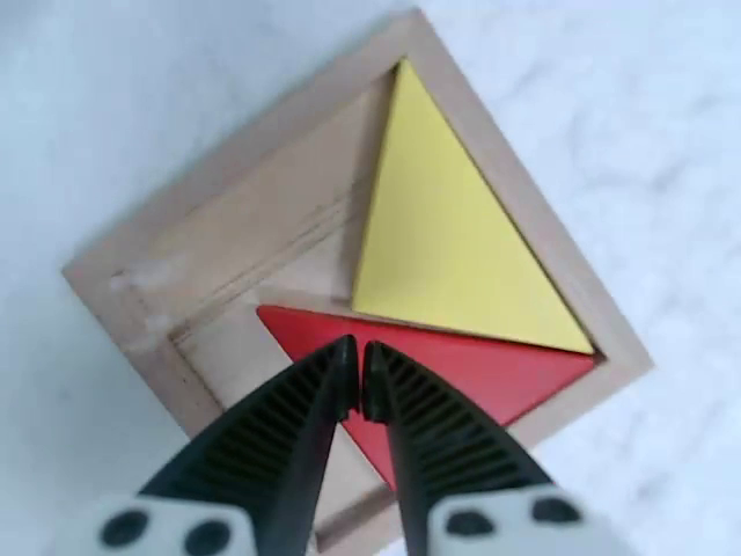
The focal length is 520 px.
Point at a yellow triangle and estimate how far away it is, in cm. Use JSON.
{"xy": [446, 243], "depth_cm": 16.3}
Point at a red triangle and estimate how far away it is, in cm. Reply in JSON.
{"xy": [486, 370], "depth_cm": 16.8}
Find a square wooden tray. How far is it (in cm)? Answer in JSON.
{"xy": [537, 232], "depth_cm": 16.7}
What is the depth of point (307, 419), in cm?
10.1
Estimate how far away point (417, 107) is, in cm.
16.1
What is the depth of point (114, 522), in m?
0.07
